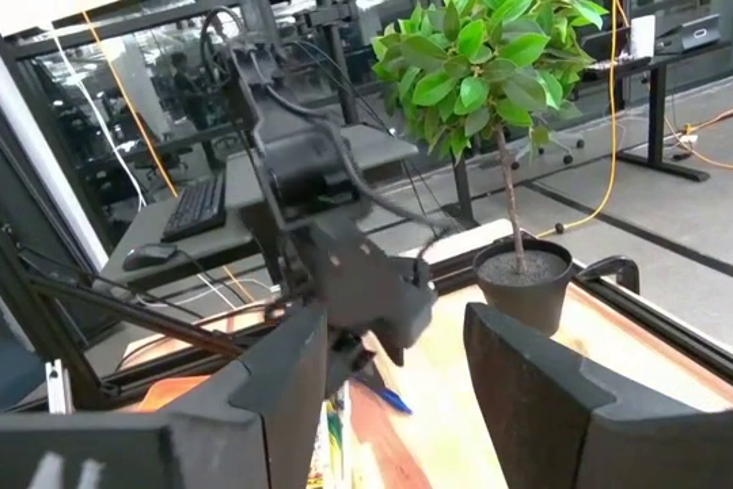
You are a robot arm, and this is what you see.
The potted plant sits 37.9 centimetres from the camera.
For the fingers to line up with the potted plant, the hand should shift 9.4 centimetres right.
